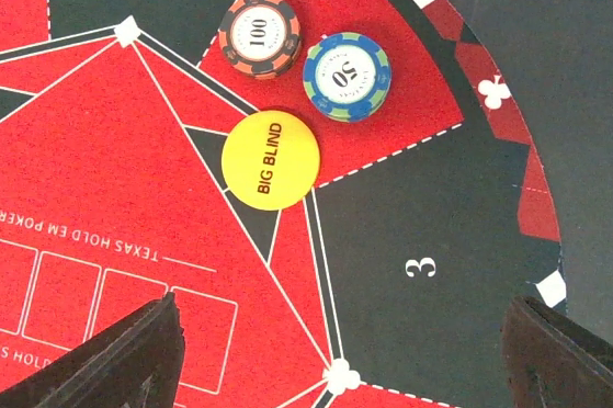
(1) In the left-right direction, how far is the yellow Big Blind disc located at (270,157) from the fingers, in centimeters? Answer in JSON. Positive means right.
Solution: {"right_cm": -3.3}
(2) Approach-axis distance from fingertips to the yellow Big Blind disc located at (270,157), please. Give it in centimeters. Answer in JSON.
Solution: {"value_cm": 11.7}
